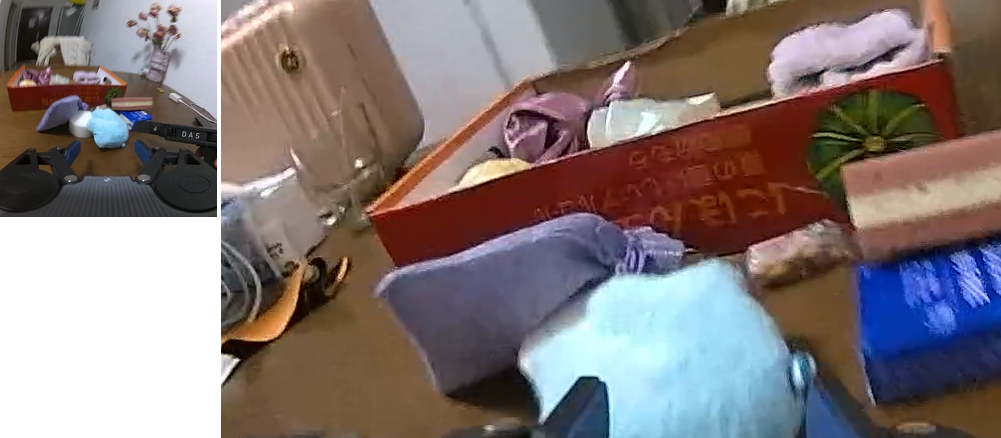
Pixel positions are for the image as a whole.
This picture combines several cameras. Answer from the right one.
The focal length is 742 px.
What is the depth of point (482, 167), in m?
0.449
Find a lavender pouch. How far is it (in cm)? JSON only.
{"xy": [496, 299], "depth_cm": 27.9}
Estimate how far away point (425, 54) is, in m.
2.989
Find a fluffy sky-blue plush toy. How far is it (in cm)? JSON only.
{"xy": [666, 388], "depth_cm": 21.7}
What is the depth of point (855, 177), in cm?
24.8
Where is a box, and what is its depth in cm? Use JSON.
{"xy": [686, 189], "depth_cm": 33.6}
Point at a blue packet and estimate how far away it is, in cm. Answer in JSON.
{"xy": [974, 314], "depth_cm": 21.0}
